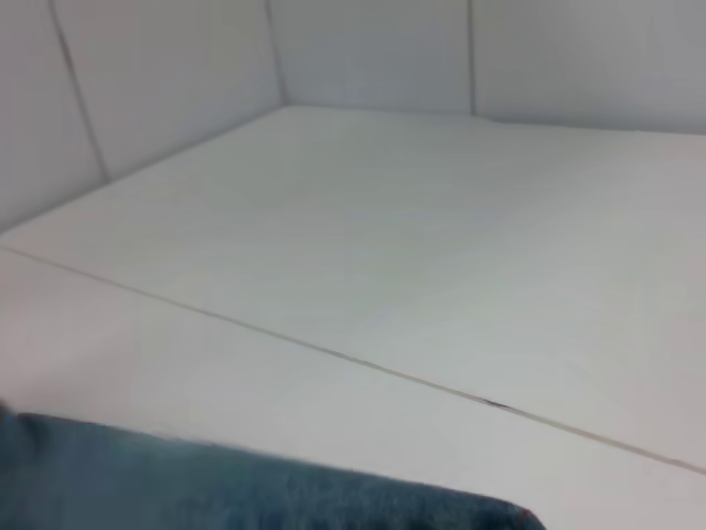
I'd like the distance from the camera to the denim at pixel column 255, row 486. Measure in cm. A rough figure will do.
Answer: Maybe 40 cm.
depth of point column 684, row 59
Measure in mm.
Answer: Around 819 mm.
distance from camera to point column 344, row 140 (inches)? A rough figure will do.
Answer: Depth: 40 in.
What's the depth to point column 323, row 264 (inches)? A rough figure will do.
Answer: Roughly 26 in from the viewpoint.
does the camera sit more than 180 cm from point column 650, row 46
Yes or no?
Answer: no
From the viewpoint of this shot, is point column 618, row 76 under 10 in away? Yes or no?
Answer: no
